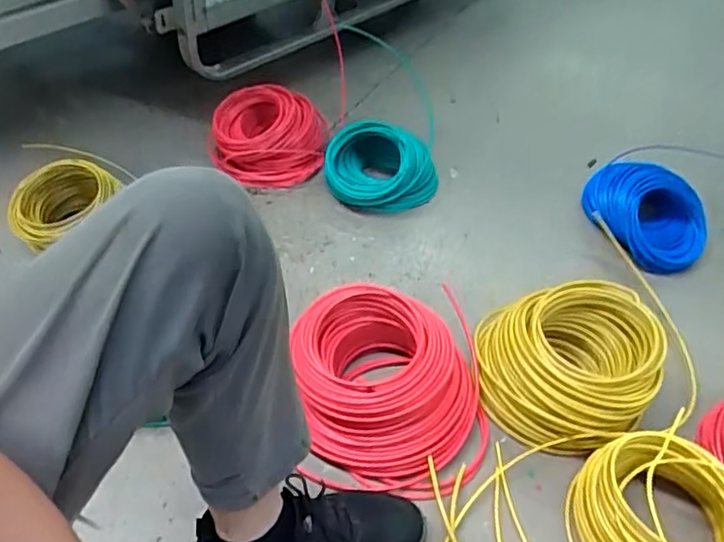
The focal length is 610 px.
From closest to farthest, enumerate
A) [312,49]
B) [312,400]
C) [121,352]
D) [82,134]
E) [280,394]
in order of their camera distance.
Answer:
[121,352], [280,394], [312,400], [82,134], [312,49]

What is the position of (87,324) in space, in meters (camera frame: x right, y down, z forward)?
(-0.163, 0.032, 0.361)

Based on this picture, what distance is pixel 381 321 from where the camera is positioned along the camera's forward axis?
0.886 m

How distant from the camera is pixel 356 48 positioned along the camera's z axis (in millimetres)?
1508

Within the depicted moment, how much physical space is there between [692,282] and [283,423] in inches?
33.59

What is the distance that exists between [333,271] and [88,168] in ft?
1.454

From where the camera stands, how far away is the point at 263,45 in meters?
1.383

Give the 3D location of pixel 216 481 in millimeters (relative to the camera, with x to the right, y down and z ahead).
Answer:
(-132, 191, 550)

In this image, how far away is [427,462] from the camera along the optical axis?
808 millimetres

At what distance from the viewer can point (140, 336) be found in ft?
1.172

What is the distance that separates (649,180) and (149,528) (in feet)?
3.322

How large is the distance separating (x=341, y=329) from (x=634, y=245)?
1.910 ft

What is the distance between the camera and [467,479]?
0.805 metres

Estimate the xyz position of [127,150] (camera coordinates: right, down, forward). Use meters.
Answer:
(-0.513, -0.263, 1.329)

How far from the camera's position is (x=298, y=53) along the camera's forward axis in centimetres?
144.6

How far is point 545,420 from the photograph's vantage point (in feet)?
2.711

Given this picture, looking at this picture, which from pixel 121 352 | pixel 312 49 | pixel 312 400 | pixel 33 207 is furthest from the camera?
pixel 312 49

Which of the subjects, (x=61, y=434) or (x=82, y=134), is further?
(x=82, y=134)

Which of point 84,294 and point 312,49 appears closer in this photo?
point 84,294

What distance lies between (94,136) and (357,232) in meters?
0.648

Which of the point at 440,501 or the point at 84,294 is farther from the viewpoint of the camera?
the point at 440,501

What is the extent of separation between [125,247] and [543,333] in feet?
2.239

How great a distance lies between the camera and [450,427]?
0.828 meters
